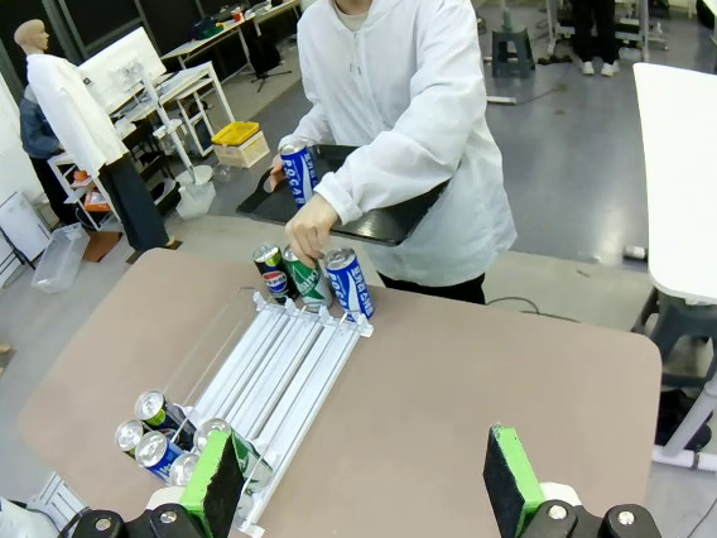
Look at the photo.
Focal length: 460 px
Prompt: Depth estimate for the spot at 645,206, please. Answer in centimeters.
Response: Its depth is about 201.0 centimeters.

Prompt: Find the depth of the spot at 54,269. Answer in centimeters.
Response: 286.7 centimeters, roughly.

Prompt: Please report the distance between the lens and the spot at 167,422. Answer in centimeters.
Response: It's 60.0 centimeters away.

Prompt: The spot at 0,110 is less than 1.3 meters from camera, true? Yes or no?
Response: No.

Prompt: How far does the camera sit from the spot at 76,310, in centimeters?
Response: Estimated at 259.3 centimeters.

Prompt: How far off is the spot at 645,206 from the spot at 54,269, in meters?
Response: Looks like 3.788 meters.

